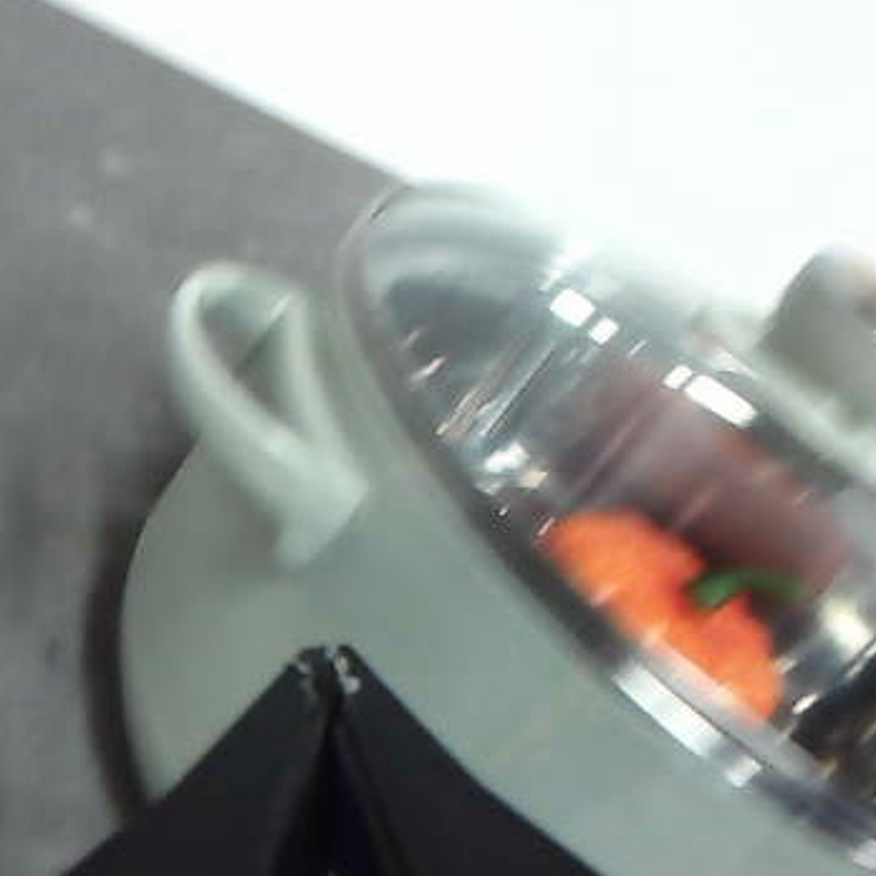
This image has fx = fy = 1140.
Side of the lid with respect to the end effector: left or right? right
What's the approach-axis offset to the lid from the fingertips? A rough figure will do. ~8 inches
